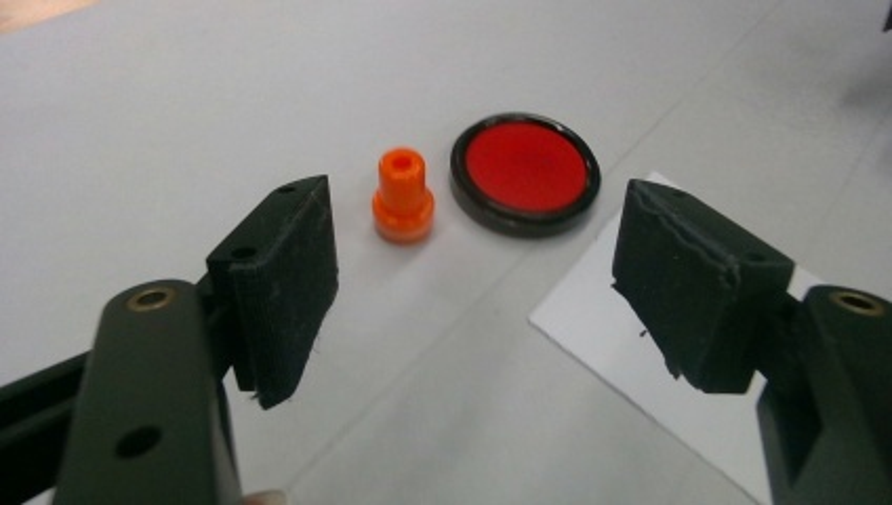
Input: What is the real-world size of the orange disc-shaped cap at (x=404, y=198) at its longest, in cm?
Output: about 3.6 cm
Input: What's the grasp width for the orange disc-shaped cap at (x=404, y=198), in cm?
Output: about 2.3 cm
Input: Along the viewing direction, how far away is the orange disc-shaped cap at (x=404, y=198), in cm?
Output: about 17.9 cm
